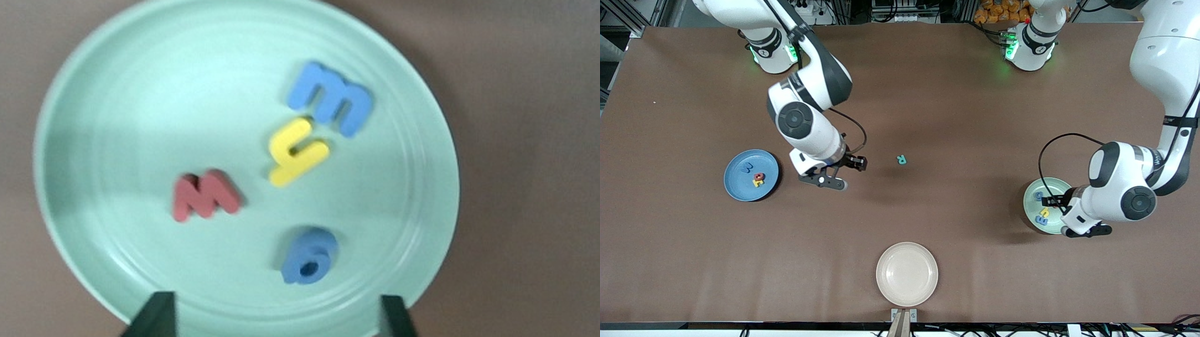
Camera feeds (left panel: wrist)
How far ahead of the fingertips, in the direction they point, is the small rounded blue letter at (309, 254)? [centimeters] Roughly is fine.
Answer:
roughly 9 cm
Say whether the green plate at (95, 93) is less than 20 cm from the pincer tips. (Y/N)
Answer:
Y
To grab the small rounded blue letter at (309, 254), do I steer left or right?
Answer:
right
